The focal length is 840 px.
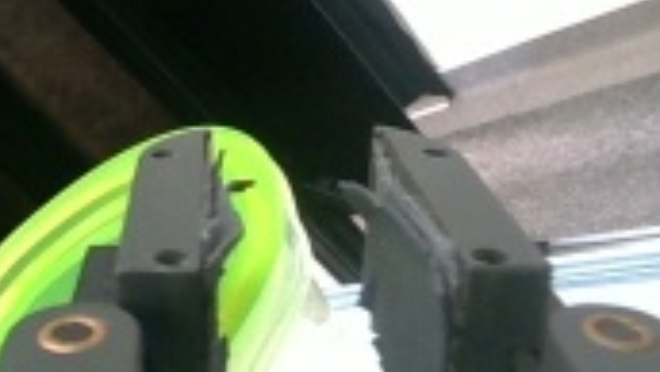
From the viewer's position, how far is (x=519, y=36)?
1.837m

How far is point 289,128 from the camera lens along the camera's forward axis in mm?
1482

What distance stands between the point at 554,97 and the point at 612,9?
0.202m

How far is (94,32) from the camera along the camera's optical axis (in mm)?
1332

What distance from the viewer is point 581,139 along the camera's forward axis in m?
1.620

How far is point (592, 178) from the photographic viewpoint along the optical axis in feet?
5.029

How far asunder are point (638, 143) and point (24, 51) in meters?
1.054

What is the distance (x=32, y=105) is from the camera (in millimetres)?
1310

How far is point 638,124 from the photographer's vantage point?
155.6 centimetres

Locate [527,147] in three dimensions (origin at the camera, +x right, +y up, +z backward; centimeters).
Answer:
(37.8, 7.7, -169.2)

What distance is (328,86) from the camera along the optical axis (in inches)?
54.88

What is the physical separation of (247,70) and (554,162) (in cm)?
60.9

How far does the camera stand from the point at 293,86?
1.413 metres

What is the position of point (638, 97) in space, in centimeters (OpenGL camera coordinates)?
(55.7, 16.4, -160.3)

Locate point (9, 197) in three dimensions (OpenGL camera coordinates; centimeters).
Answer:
(-50.5, -1.8, -126.5)

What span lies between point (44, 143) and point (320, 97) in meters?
0.467
